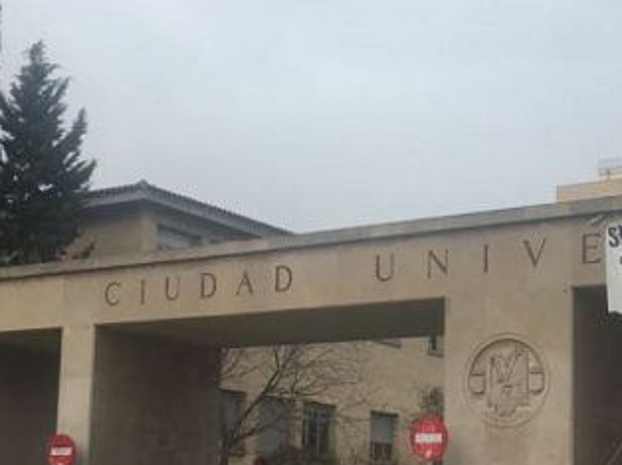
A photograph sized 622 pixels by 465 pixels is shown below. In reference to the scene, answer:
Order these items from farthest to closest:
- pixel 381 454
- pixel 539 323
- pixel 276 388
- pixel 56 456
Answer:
pixel 381 454, pixel 276 388, pixel 56 456, pixel 539 323

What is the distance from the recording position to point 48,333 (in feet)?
81.5

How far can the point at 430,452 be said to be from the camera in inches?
718

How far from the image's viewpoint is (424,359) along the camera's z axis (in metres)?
51.3

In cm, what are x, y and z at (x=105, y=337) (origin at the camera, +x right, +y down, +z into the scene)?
(-384, 198, 2380)

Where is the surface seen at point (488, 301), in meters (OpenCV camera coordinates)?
(2.66, 1.05, 18.90)

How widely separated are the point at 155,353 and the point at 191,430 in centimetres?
193

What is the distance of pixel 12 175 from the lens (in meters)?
39.8

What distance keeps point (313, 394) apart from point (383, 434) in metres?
6.52

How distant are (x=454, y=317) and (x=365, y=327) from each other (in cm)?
396

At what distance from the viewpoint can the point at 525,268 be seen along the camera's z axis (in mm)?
18673

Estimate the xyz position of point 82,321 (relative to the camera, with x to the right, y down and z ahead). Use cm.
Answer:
(-427, 168, 2376)

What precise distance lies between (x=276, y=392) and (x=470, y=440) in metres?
21.0

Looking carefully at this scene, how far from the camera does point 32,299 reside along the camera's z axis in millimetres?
24597

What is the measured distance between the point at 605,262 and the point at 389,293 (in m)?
3.72

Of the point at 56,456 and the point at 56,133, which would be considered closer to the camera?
the point at 56,456

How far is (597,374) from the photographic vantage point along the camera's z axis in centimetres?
1853

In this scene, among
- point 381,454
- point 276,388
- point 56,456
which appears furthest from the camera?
point 381,454

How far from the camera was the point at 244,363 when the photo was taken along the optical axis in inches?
1606

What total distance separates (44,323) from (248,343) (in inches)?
161

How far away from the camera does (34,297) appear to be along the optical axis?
24567 millimetres

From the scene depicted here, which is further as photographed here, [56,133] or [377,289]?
[56,133]

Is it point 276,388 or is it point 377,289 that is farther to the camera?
point 276,388
